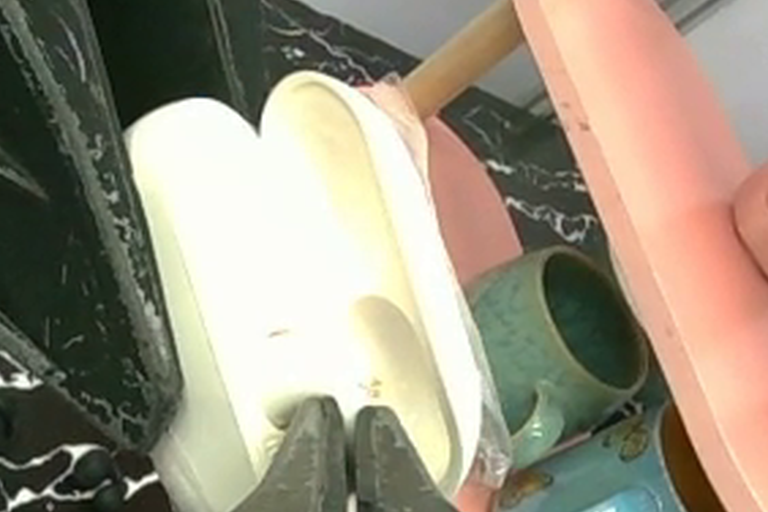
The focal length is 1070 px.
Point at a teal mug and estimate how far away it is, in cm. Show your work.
Location: (562, 341)
Edge pixels: (514, 259), (590, 426)
Size in pixels = √((590 - 514)² + (426 - 259)²) = 183 px
True size ≈ 9.6 cm
Depth = focal length · true size / size in pixels = 1070 · 9.6 / 183 = 56.1 cm
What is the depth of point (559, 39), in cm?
52.5
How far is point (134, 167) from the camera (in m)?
0.146
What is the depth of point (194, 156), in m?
0.146
